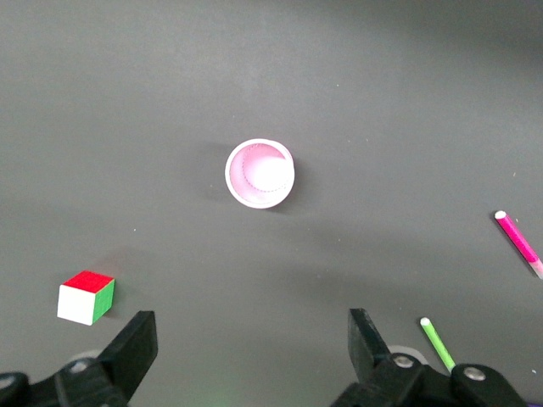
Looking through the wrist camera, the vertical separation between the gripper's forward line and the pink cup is 84 mm up.
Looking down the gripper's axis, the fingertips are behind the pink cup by 364 mm.
